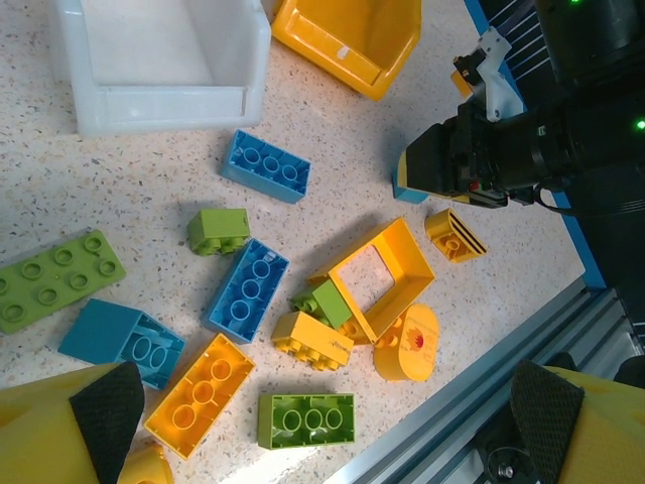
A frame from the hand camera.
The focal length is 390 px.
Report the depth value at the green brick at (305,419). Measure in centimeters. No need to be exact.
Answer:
25 centimeters
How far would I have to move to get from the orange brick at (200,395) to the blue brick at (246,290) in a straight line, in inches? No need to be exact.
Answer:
3 inches
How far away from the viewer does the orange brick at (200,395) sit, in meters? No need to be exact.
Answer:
0.23 meters
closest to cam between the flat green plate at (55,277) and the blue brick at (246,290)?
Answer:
the flat green plate
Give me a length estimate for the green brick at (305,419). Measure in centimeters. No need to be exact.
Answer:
7 centimeters
